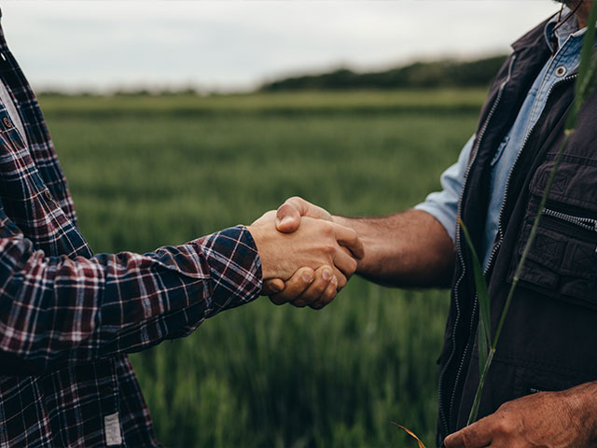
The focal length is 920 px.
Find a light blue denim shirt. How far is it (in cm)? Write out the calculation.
Pixel: (509, 143)
Edges: (448, 232), (576, 23)
Size in the image = √((576 - 448)² + (232 - 23)²) = 245 px
True size ≈ 32.8 cm
Depth = focal length · true size / size in the image = 920 · 32.8 / 245 = 123.2 cm
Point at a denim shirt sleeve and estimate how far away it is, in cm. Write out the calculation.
Pixel: (449, 192)
Edges: (438, 220), (473, 135)
Size in the image = √((473 - 438)² + (220 - 135)²) = 92 px
True size ≈ 14.1 cm
Depth = focal length · true size / size in the image = 920 · 14.1 / 92 = 141.0 cm
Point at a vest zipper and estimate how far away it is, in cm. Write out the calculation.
Pixel: (460, 253)
Edges: (446, 432), (513, 54)
Size in the image = √((513 - 446)² + (432 - 54)²) = 384 px
True size ≈ 53.4 cm
Depth = focal length · true size / size in the image = 920 · 53.4 / 384 = 127.9 cm
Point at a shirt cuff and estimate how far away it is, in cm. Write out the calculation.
Pixel: (232, 268)
Edges: (231, 228), (233, 307)
Size in the image = √((233 - 231)² + (307 - 228)²) = 79 px
True size ≈ 9.7 cm
Depth = focal length · true size / size in the image = 920 · 9.7 / 79 = 113.0 cm
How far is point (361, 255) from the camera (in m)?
1.430
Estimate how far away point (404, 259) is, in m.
1.411
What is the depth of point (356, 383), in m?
1.714
